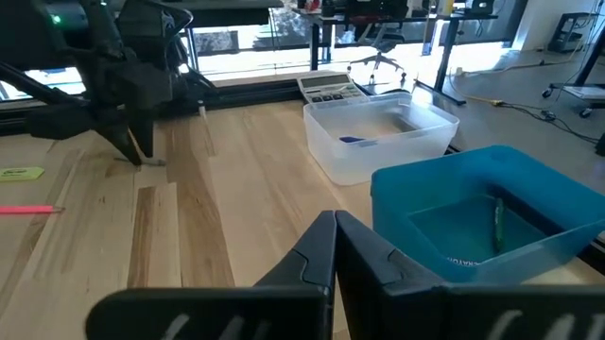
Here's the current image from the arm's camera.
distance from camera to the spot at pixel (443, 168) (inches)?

13.2 in

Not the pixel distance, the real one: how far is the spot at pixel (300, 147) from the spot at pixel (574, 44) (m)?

5.916 m

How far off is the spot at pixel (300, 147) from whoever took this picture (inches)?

18.5 in

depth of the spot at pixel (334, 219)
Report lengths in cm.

9.6 cm

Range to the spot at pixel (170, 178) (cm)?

39.8 cm

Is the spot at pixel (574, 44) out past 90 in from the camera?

yes

